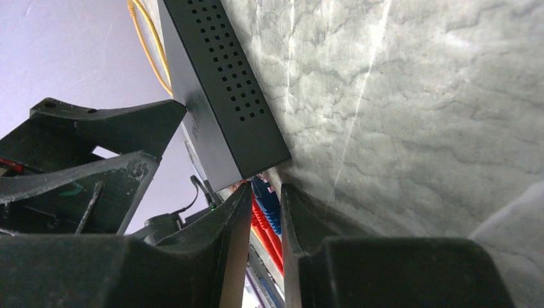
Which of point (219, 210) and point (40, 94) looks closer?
point (219, 210)

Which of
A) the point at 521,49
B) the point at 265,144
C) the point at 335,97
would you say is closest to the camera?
the point at 521,49

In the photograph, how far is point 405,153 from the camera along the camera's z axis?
0.066 metres

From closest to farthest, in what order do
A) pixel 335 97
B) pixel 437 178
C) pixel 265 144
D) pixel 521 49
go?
pixel 521 49, pixel 437 178, pixel 335 97, pixel 265 144

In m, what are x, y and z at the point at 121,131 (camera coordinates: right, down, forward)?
(-0.121, -0.016, 0.215)

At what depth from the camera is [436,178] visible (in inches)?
2.40

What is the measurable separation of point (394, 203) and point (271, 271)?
10.82 inches

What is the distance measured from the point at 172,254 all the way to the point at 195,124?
15.8 centimetres

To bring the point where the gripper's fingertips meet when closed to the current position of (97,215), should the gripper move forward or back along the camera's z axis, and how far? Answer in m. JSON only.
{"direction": "forward", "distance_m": 0.029}

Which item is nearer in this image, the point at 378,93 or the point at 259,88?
the point at 378,93

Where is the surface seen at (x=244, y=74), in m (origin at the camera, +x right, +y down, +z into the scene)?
(-0.016, -0.037, 0.133)

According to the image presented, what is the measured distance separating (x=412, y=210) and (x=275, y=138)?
72 millimetres

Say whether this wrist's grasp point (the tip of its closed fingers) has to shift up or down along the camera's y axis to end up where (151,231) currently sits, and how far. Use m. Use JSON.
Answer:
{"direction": "down", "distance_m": 0.105}

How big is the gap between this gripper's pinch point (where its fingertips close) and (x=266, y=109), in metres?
0.043

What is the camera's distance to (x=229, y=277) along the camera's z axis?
0.070 meters

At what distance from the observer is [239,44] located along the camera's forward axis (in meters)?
0.131

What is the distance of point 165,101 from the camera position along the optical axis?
0.202 m

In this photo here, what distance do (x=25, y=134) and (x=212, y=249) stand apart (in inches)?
8.83

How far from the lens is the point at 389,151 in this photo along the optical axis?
70mm

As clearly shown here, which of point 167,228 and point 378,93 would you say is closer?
point 378,93

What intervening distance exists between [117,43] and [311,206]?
615 mm

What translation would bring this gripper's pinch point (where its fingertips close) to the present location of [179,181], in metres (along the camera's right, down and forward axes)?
(-0.259, 0.058, 0.605)

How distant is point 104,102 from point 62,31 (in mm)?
149

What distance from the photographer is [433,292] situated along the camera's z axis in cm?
2.9

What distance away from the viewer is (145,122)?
211 mm

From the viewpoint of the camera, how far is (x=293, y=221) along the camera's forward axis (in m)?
0.090

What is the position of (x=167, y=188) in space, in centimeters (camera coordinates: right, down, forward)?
(-29.4, 9.7, 74.4)
